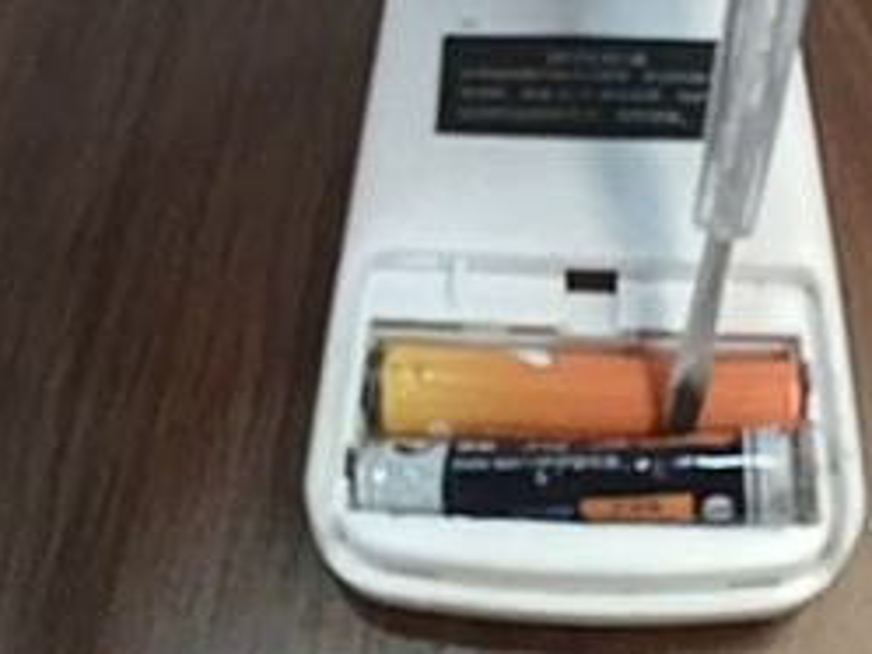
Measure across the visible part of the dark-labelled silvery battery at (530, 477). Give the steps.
Actual span ≈ 4.3 cm
Endpoints: (355, 477), (800, 477)
Span in the image = 800 - 355 = 445 px
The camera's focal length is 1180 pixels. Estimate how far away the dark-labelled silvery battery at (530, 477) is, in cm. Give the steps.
Distance = focal length × actual span / span in the image = 1180 × 4.3 / 445 = 11.4 cm
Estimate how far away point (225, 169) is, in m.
0.15
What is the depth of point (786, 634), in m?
0.11
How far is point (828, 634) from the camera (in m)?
0.11
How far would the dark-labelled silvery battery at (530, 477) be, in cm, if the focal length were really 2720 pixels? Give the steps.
Distance = focal length × actual span / span in the image = 2720 × 4.3 / 445 = 26.3 cm
